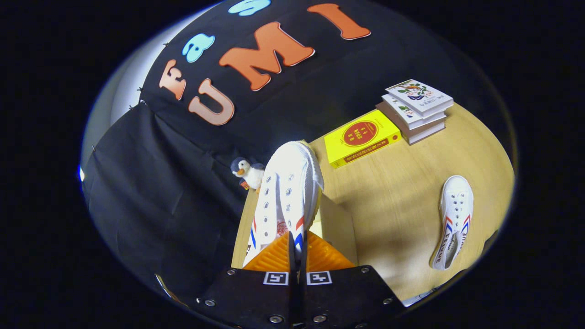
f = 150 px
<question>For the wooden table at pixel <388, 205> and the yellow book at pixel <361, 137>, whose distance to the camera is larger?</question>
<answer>yellow book</answer>
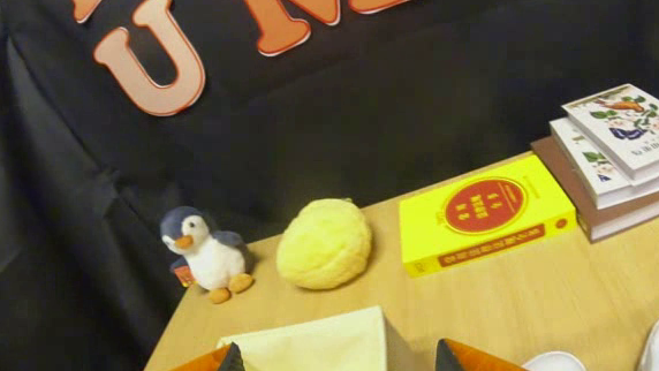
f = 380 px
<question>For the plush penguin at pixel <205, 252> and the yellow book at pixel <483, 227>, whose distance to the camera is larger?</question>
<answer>plush penguin</answer>
